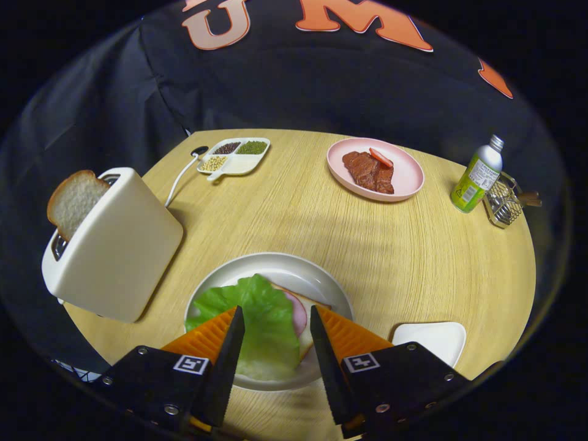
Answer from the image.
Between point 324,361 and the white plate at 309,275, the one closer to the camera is point 324,361.
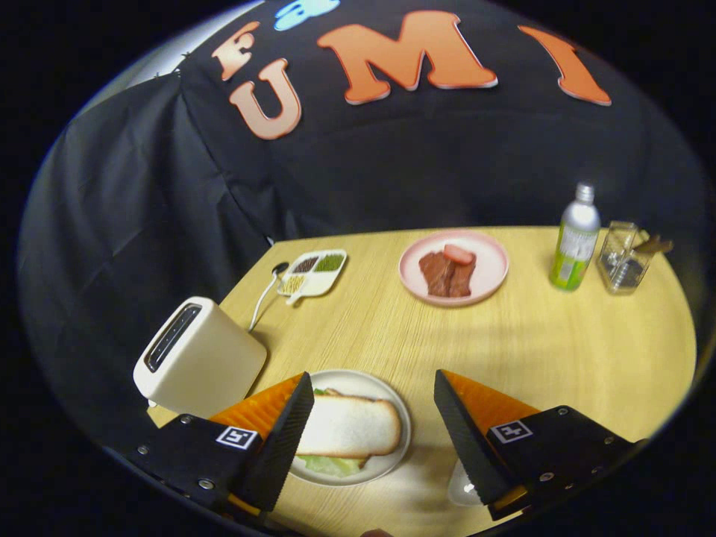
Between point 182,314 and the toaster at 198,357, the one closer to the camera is the toaster at 198,357.
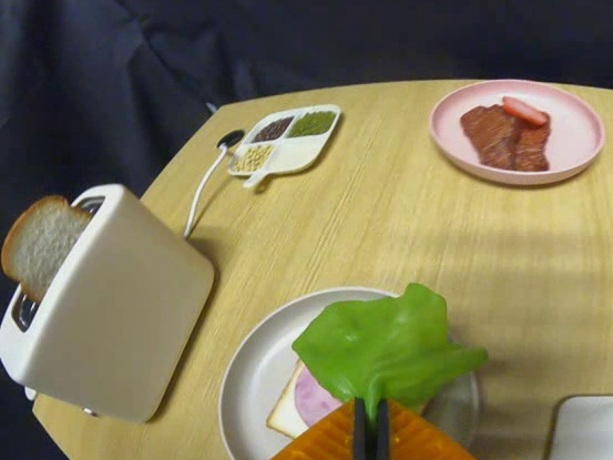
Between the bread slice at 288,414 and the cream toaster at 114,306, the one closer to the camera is the bread slice.
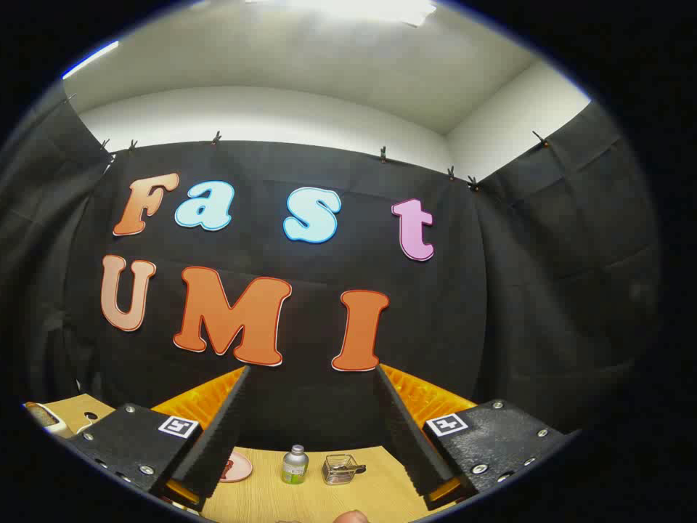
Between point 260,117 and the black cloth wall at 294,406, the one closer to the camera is the black cloth wall at 294,406.
